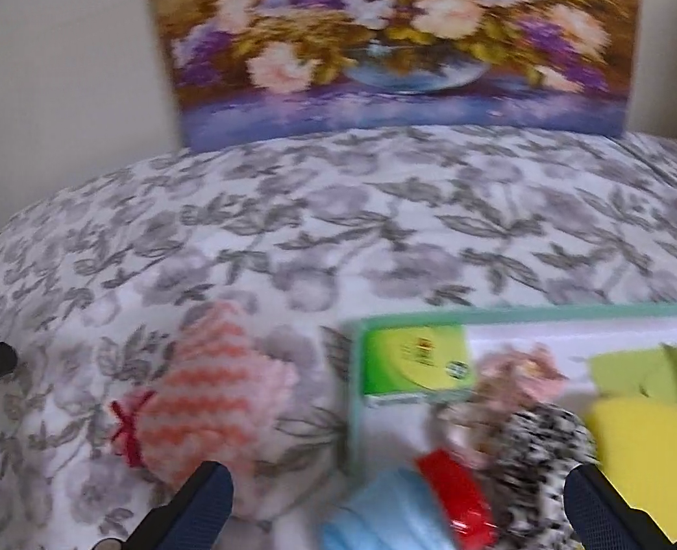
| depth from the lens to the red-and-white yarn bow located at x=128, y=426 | 0.233 meters |
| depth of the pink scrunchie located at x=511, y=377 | 0.210 meters |
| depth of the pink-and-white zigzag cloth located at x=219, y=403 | 0.227 meters |
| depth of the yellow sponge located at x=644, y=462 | 0.147 meters |
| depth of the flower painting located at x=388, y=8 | 0.387 meters |
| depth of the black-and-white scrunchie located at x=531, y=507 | 0.138 meters |
